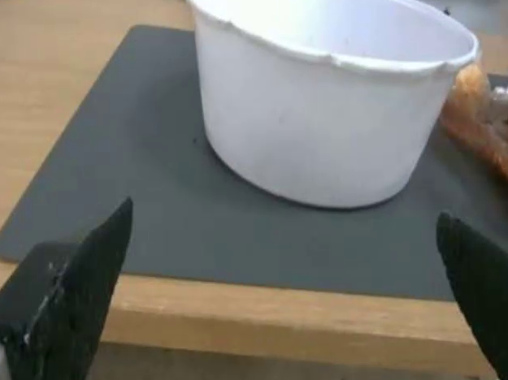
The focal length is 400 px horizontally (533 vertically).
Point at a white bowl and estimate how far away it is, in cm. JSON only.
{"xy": [326, 93], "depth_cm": 24.3}
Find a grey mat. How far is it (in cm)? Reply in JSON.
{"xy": [130, 174], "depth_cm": 29.6}
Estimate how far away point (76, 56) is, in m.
0.450
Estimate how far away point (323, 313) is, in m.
0.228
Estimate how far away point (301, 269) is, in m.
0.249
